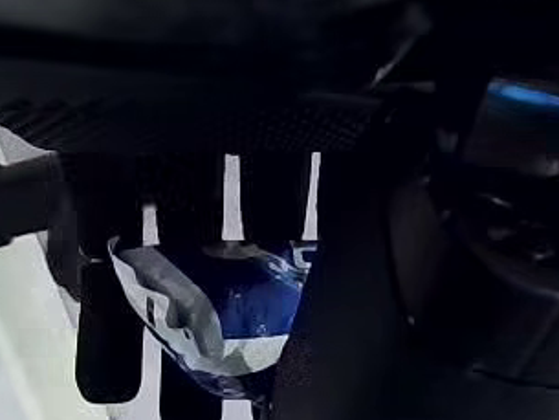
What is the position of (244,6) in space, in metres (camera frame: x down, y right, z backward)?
(-0.016, -0.003, -0.048)

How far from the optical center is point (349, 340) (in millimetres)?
61

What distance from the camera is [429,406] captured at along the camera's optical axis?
0.181 ft

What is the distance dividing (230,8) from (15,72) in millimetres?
22

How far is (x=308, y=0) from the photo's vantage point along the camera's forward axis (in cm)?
4.8

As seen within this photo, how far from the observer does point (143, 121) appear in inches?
2.59

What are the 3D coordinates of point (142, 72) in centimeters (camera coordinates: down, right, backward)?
(-1.2, -1.3, -5.5)

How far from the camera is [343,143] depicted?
66mm

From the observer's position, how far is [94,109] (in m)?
0.063

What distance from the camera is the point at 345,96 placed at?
5.8 cm

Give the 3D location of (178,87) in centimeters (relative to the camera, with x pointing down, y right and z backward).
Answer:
(-1.1, -1.0, -5.7)

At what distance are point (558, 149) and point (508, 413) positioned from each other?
26mm

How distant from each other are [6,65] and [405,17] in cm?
3.6

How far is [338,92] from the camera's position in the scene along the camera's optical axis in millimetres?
58

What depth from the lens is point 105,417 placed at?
511 millimetres

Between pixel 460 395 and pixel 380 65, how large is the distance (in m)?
0.033

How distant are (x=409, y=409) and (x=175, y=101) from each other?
40 millimetres

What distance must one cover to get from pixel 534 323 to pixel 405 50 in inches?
1.05
